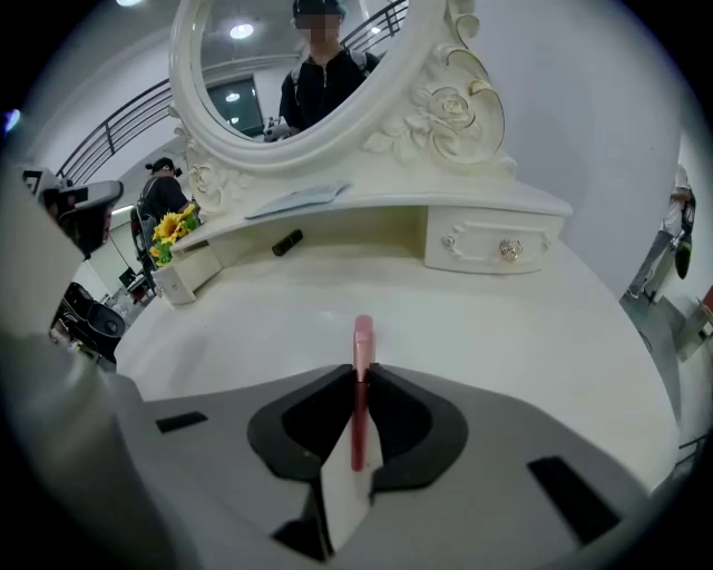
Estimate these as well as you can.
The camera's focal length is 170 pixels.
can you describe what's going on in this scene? a gripper is holding a slim pink item over an ornate dressing table with an oval mirror. someone in dark clothes shows up in the mirror, and there are other people in the room behind. there are also some artificial-looking flowers off to the left.
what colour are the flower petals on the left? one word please yellow
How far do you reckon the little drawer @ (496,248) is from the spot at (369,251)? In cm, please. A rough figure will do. 17
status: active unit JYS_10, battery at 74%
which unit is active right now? the active unit is JYS_10.
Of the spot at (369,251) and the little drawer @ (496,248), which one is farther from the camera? spot at (369,251)
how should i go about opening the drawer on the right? grip its knob gently and pull it straight out towards you.
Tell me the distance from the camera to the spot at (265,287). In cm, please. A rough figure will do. 23
